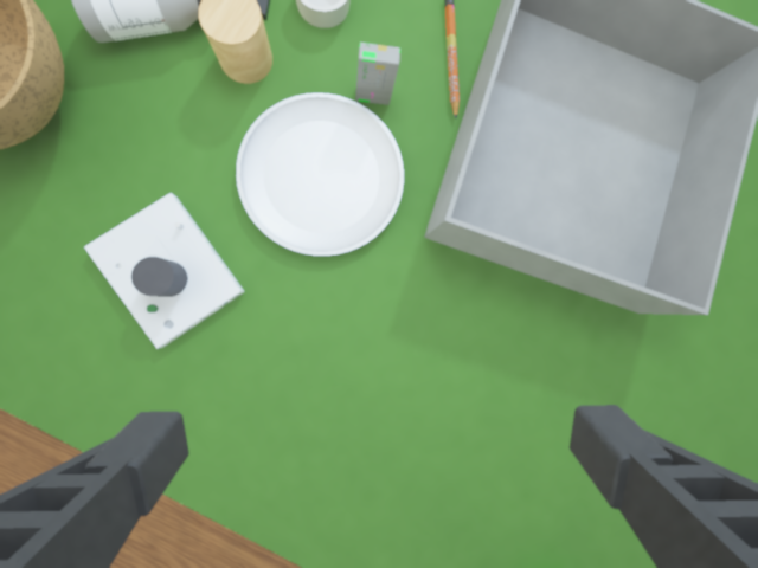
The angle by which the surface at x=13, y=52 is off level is 0 degrees.
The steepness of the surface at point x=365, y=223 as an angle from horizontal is 18 degrees.
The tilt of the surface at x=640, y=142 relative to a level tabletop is 0 degrees.
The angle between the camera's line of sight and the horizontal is 83 degrees.
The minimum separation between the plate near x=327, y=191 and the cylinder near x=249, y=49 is 1.4 inches.
